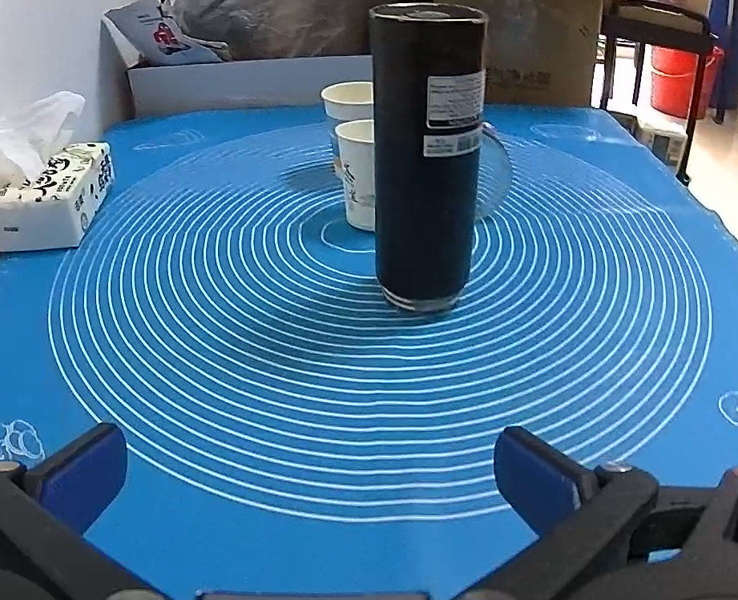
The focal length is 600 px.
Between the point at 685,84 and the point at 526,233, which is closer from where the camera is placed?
the point at 526,233

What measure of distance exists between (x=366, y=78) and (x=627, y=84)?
1.954 m

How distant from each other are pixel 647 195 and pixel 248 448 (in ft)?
1.586

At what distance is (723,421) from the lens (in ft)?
1.075

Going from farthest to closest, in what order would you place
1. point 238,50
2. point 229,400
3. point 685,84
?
1. point 685,84
2. point 238,50
3. point 229,400

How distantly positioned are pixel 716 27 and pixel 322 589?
2.750 metres

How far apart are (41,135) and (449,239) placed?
1.302 feet

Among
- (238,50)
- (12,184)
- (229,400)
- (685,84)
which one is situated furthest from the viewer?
(685,84)

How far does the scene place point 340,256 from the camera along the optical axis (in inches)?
18.95

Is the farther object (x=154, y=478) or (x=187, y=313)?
(x=187, y=313)

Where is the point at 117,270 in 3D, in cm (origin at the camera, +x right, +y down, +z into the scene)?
(-20.8, -2.4, 46.7)

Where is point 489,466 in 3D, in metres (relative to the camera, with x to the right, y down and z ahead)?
(0.066, 0.090, 0.312)

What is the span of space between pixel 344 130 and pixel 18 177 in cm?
30.8

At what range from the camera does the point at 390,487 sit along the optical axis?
30.2 centimetres

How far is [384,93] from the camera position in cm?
33.8

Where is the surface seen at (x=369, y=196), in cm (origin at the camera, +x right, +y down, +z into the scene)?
(0.0, -8.5, 49.1)

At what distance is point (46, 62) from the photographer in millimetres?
580

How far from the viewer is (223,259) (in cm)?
47.9

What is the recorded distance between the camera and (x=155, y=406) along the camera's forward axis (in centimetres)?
34.6

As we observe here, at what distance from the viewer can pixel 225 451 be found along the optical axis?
32.0cm

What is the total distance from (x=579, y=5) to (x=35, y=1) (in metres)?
0.722

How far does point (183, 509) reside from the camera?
0.941 feet

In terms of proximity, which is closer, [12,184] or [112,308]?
[112,308]
